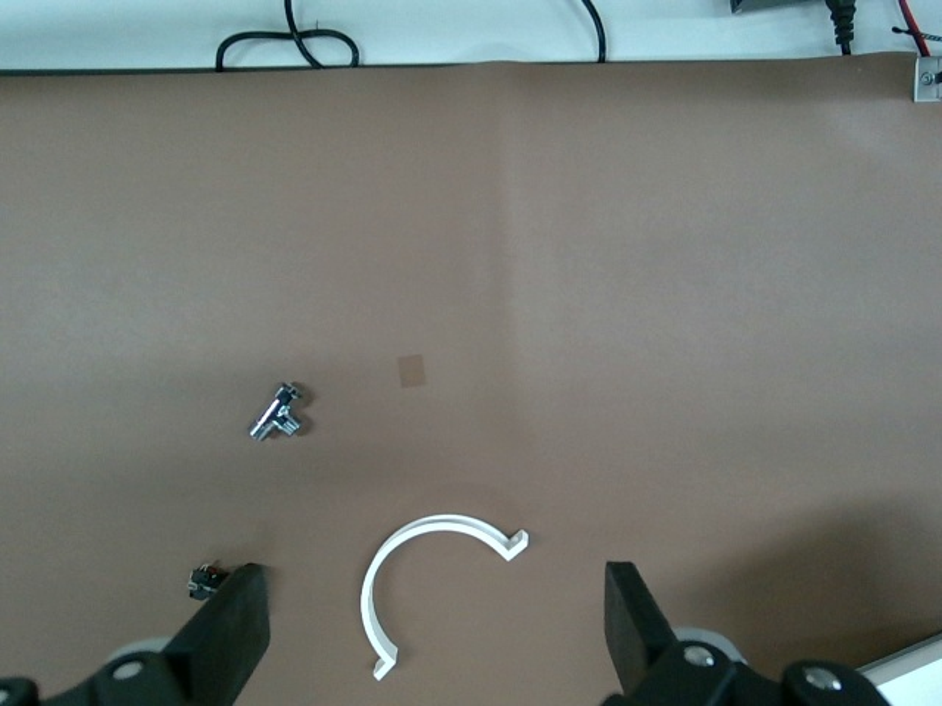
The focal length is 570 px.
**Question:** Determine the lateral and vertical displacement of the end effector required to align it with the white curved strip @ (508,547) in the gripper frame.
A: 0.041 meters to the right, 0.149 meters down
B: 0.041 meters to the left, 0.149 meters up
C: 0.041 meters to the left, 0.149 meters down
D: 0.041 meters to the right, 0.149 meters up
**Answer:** A

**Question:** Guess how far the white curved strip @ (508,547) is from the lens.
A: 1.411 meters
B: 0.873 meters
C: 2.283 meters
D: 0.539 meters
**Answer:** D

